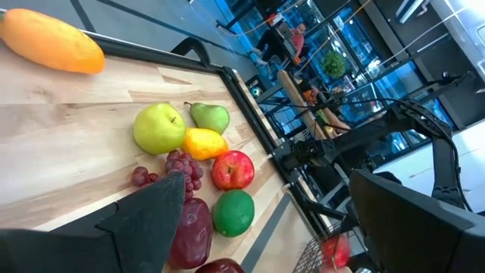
Q1. In the camera image, with column numbers increasing rightward, does the green pear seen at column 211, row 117 have a larger or smaller column number than the gripper? Return JSON.
A1. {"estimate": "smaller"}

Q2. Switching sharp focus from the green pear to the dark maroon apple seen at column 191, row 245, should the focus distance move nearer or farther? Return JSON.
A2. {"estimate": "nearer"}

Q3. Sorting the red fruit seen at column 233, row 167 and the green pear by pixel row counted from the top, smallest first, which ends up first in the list: the red fruit seen at column 233, row 167 or the green pear? Return JSON.
A3. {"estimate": "the green pear"}

Q4. If the red fruit seen at column 233, row 167 were packed so it is in the same image column as the green apple seen at column 159, row 126, would that mean pushing it right? Return JSON.
A4. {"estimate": "no"}

Q5. With x counting up from the image's left edge, would assigning the red fruit seen at column 233, row 167's x to the green apple seen at column 159, row 126 by mistake give an x that is too small or too large? Return JSON.
A5. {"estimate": "too large"}

Q6. Rebuilding this photo as paper cutout layers, should the green pear be placed in front of the dark maroon apple seen at column 191, row 245? Return JSON.
A6. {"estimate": "no"}

